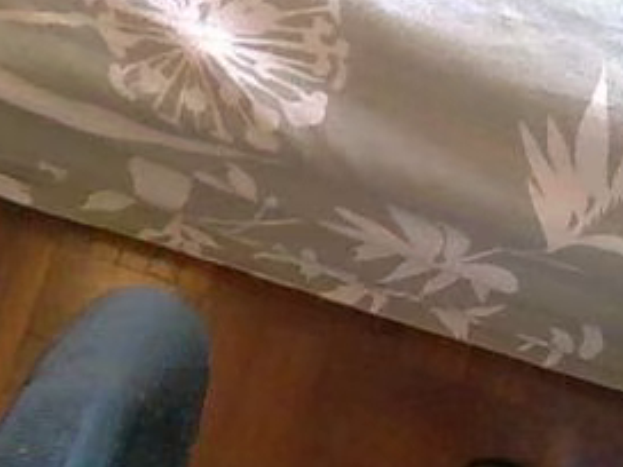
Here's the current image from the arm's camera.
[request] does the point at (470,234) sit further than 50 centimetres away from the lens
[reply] No.
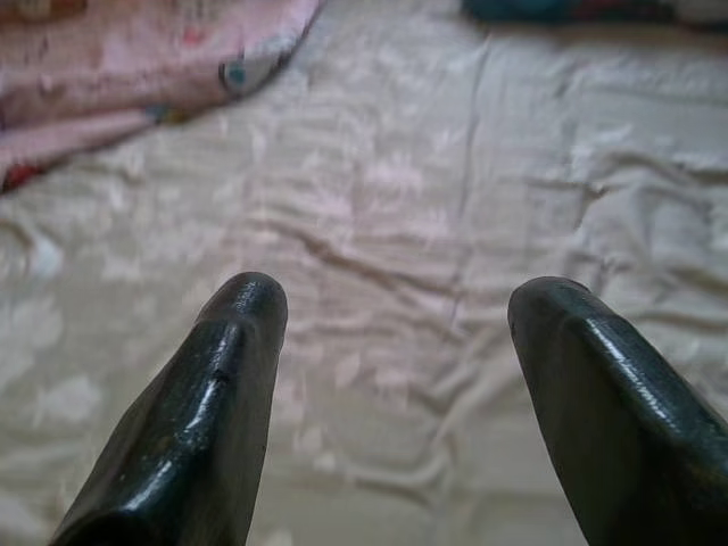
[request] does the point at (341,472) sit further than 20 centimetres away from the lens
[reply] Yes.
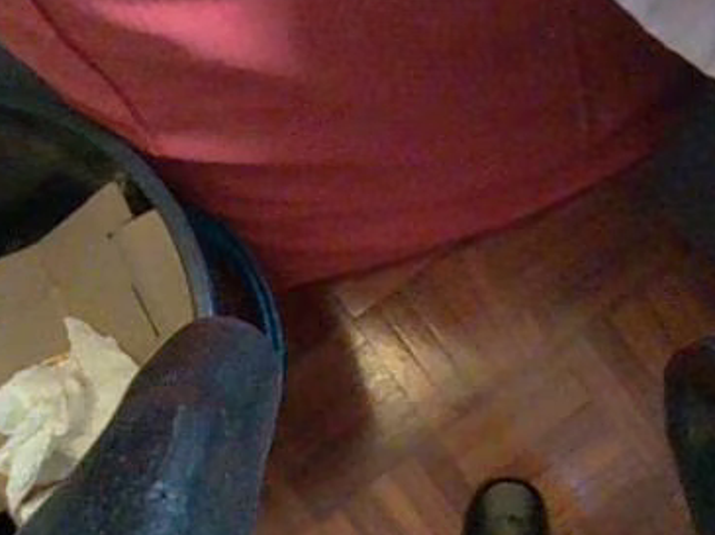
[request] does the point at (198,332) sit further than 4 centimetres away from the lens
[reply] Yes.
